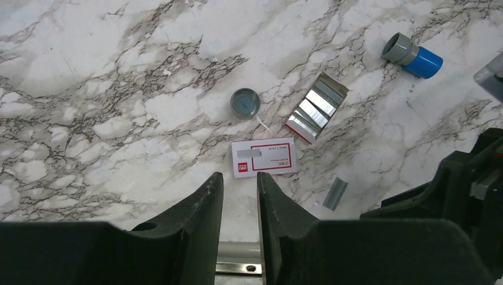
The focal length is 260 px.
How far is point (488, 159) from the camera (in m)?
0.15
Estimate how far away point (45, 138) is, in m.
0.27
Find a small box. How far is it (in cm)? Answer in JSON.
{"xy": [261, 155], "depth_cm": 27.8}
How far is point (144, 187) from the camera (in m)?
0.28
